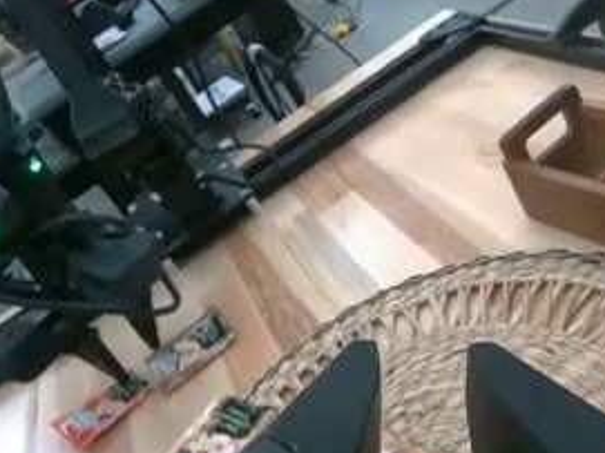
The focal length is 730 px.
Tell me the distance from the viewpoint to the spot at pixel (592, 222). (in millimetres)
436 mm
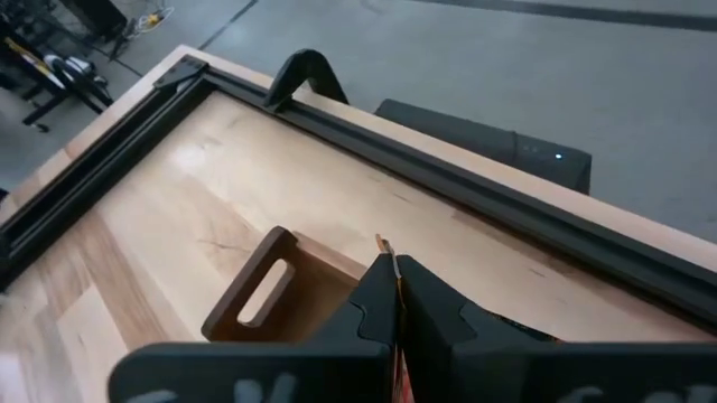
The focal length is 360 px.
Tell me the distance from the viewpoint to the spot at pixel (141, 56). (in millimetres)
2814 mm
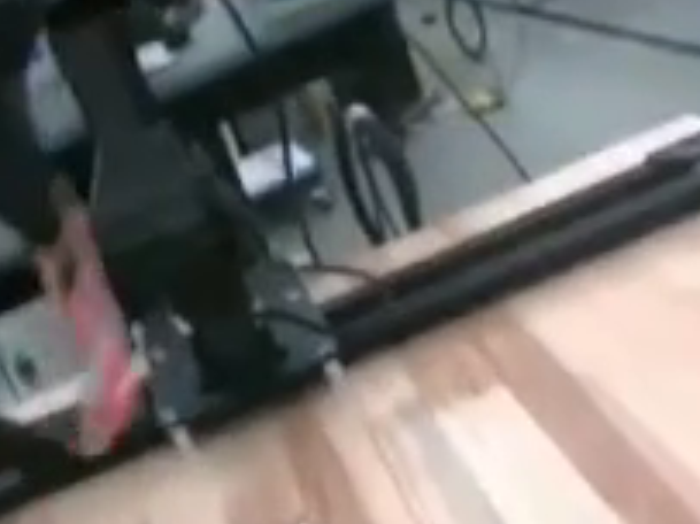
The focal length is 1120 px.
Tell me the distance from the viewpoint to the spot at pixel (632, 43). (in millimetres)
4288 mm
